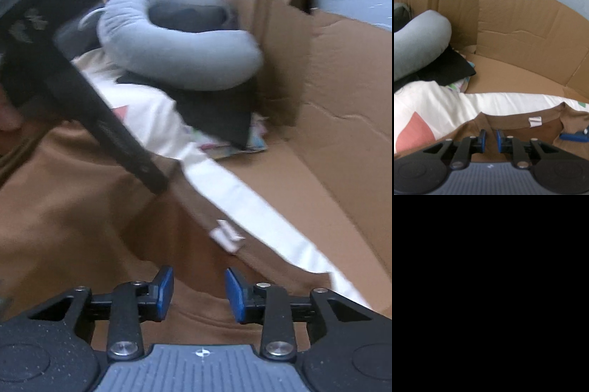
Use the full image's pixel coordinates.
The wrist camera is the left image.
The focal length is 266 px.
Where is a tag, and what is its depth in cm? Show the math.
Location: (227, 237)
Edge pixels: (216, 226), (239, 248)
Span in pixels = sqrt((239 - 216)^2 + (248 - 226)^2) = 32 px
Real span: about 2.6 cm
Depth = focal length * real span / span in pixels = 266 * 2.6 / 32 = 21.6 cm
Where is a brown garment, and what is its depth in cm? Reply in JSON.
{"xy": [65, 225], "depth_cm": 20.5}
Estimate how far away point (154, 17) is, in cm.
34.8
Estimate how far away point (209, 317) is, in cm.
16.6
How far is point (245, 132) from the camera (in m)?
0.353
